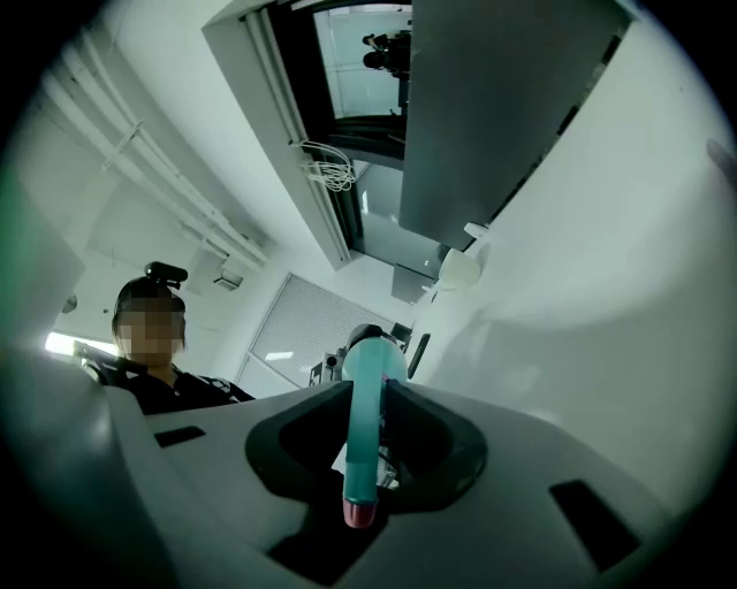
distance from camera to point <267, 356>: 1.870 m
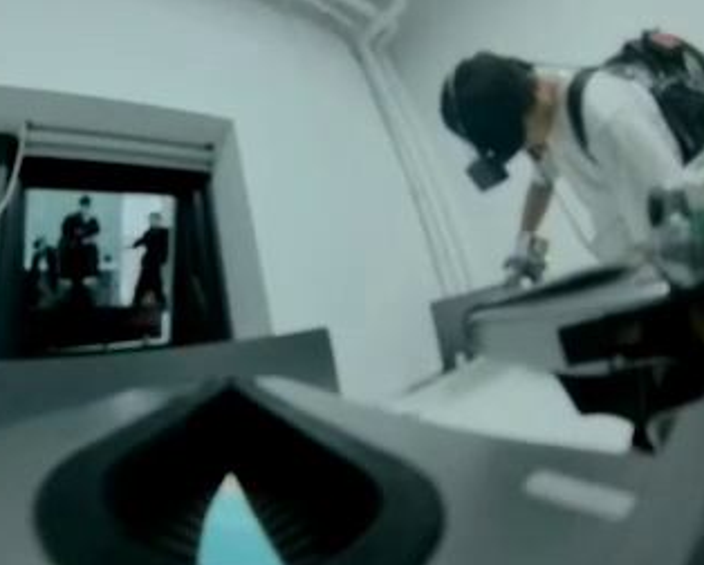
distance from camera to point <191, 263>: 1.212 m
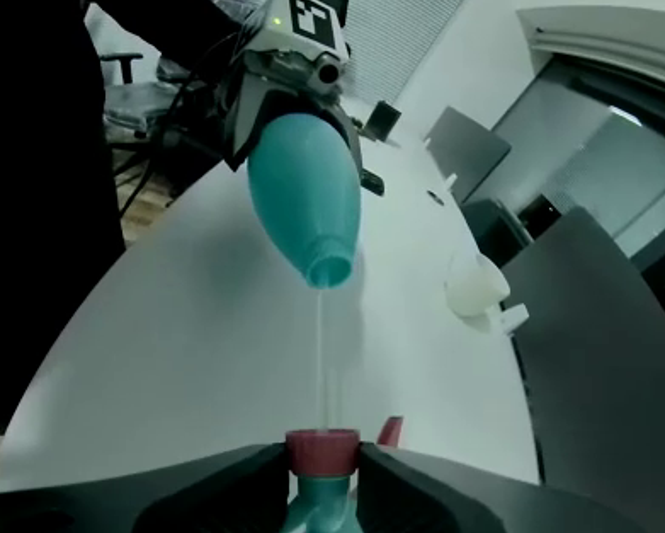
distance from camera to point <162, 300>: 0.199 m
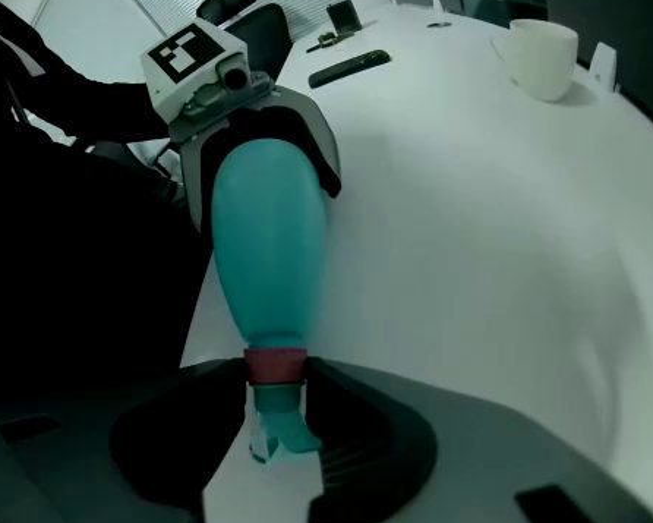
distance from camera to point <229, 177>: 0.126 m
